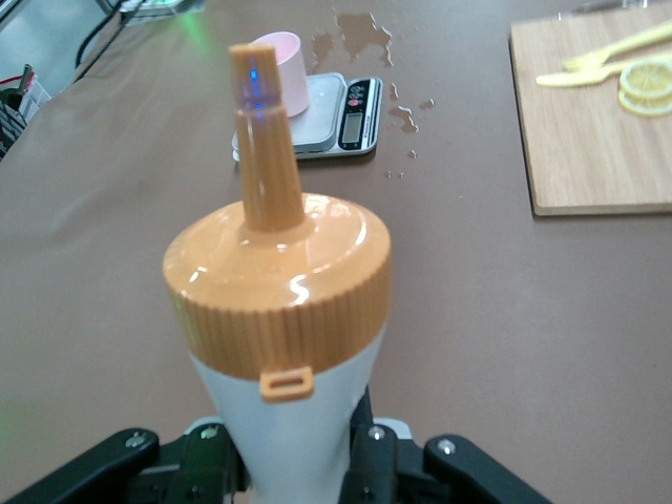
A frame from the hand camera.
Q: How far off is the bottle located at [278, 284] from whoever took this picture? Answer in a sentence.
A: The camera is separated from the bottle located at [278, 284] by 76 millimeters.
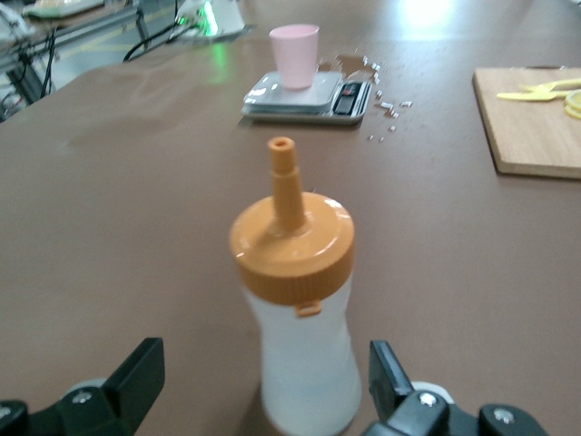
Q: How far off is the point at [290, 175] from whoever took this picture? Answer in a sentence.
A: The camera is separated from the point at [290, 175] by 131 millimeters.
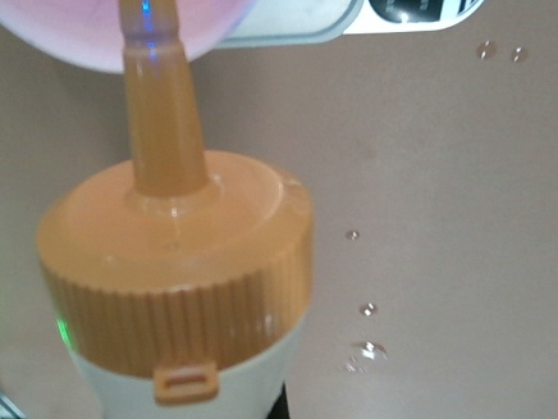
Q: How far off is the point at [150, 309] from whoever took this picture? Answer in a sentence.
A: The camera is separated from the point at [150, 309] by 71 millimeters.
